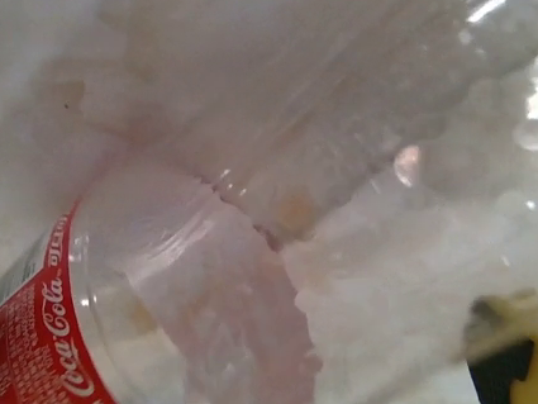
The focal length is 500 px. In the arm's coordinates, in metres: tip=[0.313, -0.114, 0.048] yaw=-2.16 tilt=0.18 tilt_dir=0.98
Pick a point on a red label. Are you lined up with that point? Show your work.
Red label: at (36, 383)
Where the gripper would land: (245, 217)
Gap right in the picture ≈ -0.029 m
Gap up in the picture ≈ -0.004 m
Picture right, in the arm's axes = (cos(yaw), sin(yaw)) = (cos(-2.16), sin(-2.16)) = (-0.556, -0.831)
Picture up, in the arm's axes = (-sin(yaw), cos(yaw)) = (0.831, -0.556)
Move = gap right × picture right + gap up × picture up = -0.029 × (-0.556, -0.831) + (-0.004) × (0.831, -0.556) = (0.013, 0.026) m
Goal = tip + move = (0.313, -0.114) + (0.013, 0.026) = (0.326, -0.088) m
Distance to move = √(0.013² + 0.026²) = 0.029 m
Lined up (within 0.02 m)? 0.029 ≥ 0.02, so no
